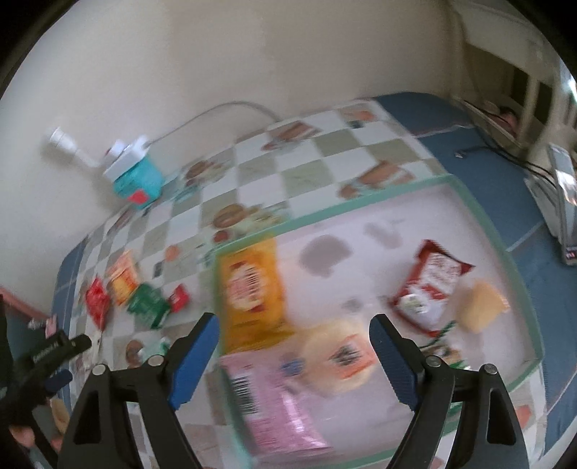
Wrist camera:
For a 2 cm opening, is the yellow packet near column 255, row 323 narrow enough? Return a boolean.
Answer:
false
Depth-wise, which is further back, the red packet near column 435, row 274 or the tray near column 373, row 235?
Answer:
The tray is the farther one.
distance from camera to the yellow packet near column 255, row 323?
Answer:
It's about 17.0 cm away.
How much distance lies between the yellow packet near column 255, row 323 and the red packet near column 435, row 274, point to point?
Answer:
Roughly 15.7 cm.
